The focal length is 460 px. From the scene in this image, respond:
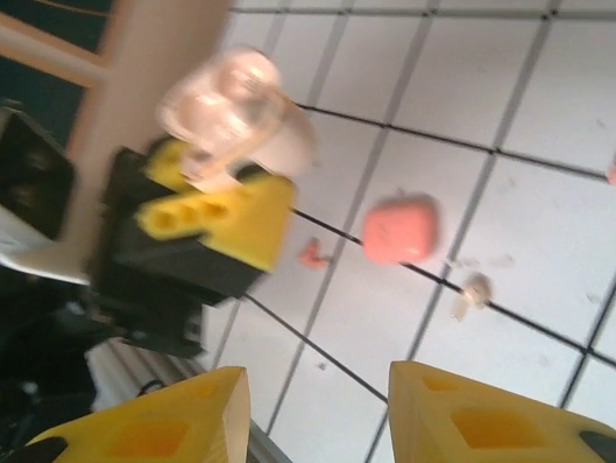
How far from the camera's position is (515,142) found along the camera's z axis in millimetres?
316

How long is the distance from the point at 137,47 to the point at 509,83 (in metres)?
0.480

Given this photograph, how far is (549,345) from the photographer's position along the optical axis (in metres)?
0.283

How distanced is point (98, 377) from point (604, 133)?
26.46 inches

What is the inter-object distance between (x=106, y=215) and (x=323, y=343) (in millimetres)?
241

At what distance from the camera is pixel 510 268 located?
0.305 meters

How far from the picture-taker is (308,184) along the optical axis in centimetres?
44.3

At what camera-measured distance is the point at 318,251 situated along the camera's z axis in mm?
420

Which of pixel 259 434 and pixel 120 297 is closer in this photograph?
pixel 120 297

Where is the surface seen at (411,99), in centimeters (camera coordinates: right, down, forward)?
(8.6, -11.0, 37.9)

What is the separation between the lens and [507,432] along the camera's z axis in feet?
0.230

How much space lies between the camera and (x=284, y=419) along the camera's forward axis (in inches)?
16.37

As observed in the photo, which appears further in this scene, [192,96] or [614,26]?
[614,26]

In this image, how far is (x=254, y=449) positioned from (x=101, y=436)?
1.347 feet

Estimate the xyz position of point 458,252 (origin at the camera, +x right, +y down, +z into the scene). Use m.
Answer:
(0.108, 0.015, 0.331)

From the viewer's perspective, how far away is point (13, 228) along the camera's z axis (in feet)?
0.538

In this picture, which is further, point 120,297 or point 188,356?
point 188,356

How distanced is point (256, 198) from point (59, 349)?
0.168 meters

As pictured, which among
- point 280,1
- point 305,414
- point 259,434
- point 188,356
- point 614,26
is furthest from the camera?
point 280,1

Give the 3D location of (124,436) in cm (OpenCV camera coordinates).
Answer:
(-2.8, 3.1, 6.9)

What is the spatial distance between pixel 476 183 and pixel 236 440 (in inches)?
11.42

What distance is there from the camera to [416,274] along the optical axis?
351 mm

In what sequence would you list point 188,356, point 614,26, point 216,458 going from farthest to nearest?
1. point 614,26
2. point 188,356
3. point 216,458
